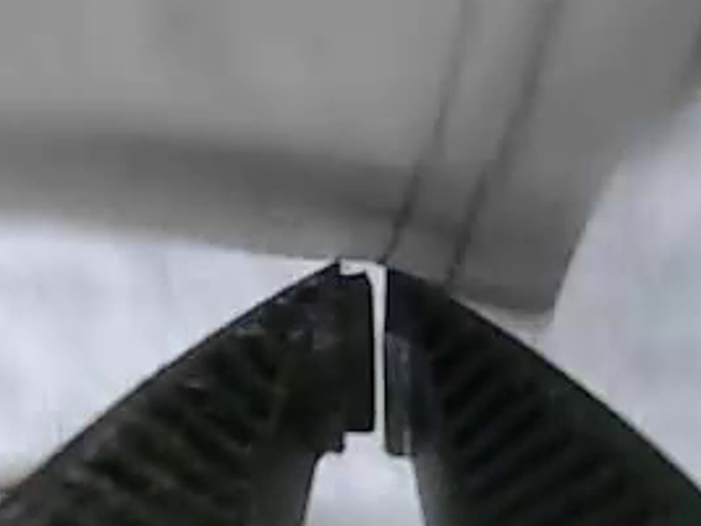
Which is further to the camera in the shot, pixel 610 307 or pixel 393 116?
pixel 610 307

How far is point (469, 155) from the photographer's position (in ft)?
0.470

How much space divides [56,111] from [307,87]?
0.115 ft

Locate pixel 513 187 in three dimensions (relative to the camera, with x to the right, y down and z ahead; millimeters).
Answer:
(20, -9, 145)

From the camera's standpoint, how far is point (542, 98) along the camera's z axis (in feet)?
0.436

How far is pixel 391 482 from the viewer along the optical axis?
8.66 inches

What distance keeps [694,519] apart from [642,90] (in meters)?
0.052

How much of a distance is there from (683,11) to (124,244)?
0.094 meters

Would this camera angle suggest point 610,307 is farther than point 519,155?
Yes

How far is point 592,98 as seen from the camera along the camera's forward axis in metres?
0.131

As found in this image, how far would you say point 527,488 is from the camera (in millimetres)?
102

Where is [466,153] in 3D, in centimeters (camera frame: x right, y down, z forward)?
(1.4, -1.3, 14.3)

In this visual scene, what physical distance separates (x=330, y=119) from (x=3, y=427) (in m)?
0.123

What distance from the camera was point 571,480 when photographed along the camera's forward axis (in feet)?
0.332

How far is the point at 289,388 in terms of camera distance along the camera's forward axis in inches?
4.51

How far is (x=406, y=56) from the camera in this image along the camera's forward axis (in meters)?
0.134

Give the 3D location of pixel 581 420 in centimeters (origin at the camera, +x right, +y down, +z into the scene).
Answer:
(2.1, 1.4, 10.8)

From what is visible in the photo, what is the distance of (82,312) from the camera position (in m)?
0.198

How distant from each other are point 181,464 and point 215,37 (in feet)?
0.183
